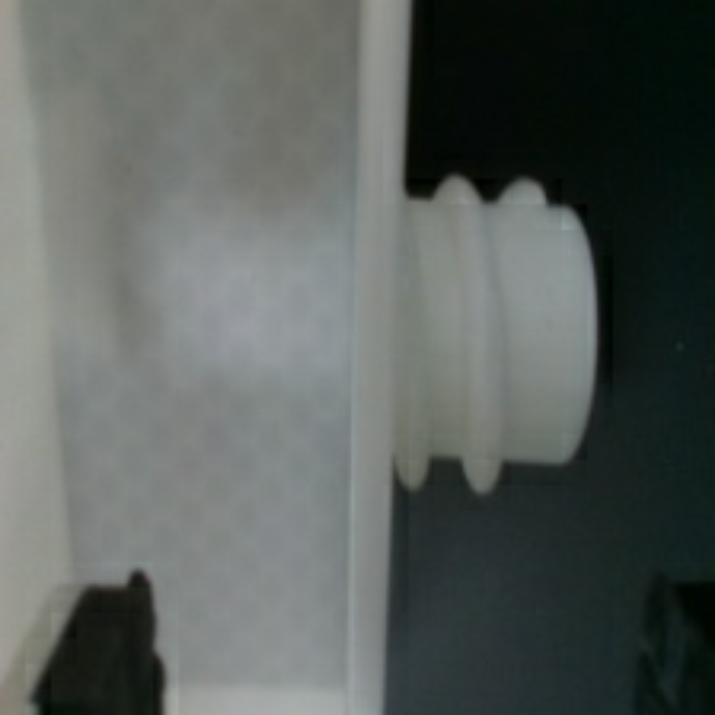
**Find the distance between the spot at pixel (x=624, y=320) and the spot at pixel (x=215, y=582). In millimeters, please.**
about 92 millimeters

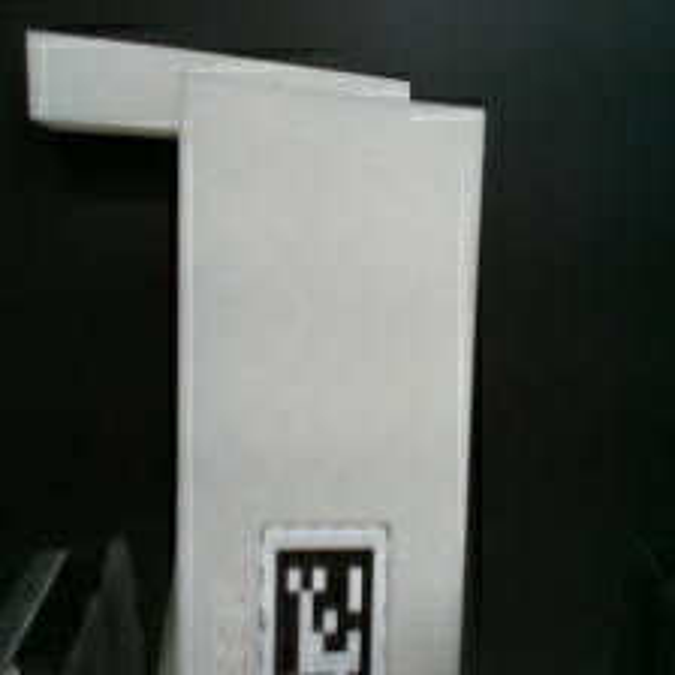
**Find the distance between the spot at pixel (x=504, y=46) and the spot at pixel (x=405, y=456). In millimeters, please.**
about 227 millimeters

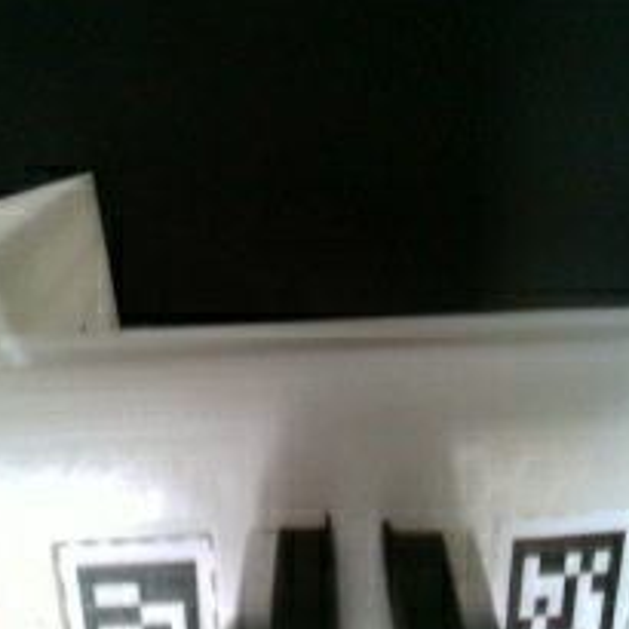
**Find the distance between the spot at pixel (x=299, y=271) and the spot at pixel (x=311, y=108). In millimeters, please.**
about 25 millimeters

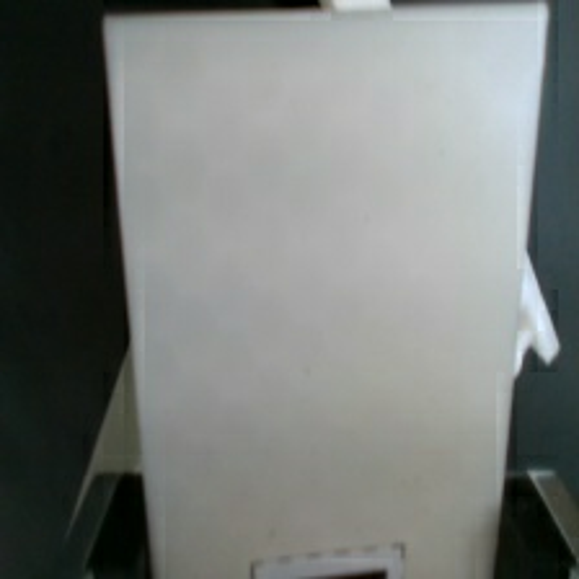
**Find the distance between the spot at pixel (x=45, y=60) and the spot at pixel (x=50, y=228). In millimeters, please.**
about 47 millimeters

